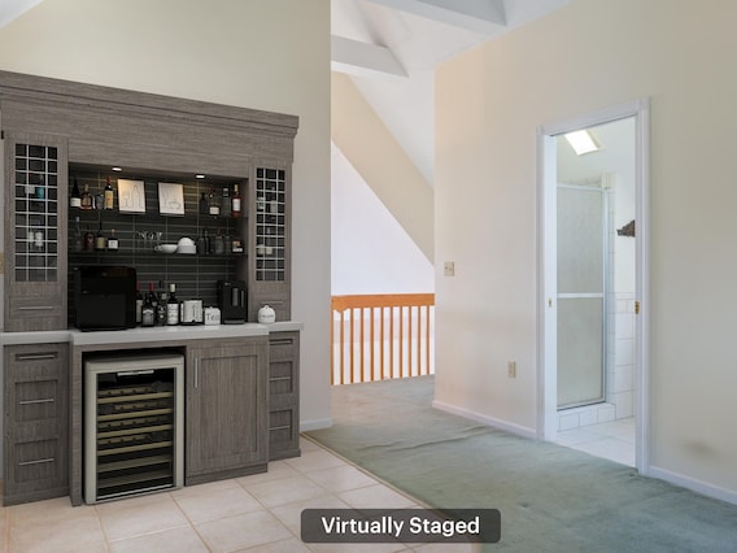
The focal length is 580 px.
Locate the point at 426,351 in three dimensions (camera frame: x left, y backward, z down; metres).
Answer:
(-0.72, -7.15, 0.93)

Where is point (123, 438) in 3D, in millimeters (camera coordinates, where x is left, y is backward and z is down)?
(1323, -3141, 874)

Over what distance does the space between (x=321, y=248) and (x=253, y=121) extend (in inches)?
44.2

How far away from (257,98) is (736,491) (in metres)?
3.82

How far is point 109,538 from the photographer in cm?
262

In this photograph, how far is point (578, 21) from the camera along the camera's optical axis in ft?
12.5

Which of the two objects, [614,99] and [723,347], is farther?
[614,99]

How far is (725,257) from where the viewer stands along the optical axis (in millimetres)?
2991

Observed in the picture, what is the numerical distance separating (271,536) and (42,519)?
1.16 meters

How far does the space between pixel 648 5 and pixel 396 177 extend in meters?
4.15

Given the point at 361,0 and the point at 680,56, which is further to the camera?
the point at 361,0

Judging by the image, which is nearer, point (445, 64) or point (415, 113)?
point (445, 64)

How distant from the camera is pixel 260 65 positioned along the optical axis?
4.19 meters

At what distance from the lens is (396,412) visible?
4965 mm

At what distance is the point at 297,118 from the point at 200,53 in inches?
31.9

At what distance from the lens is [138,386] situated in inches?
125

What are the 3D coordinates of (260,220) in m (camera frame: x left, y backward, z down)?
(0.72, -3.86, -0.38)

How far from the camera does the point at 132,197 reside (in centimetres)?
360

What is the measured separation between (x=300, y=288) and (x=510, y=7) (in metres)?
2.62

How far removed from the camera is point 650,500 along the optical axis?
3.00 metres

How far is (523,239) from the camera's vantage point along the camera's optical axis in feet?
13.9

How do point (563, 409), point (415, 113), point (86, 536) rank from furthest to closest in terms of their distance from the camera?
1. point (415, 113)
2. point (563, 409)
3. point (86, 536)

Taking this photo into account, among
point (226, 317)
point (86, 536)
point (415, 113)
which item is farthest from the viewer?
point (415, 113)
